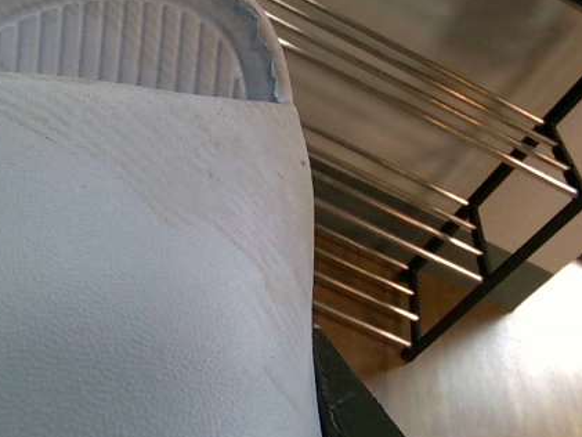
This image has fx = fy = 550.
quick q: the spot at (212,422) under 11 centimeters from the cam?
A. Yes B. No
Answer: A
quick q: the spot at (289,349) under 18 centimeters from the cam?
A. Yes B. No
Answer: A
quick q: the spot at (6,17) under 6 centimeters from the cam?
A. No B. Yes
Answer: A
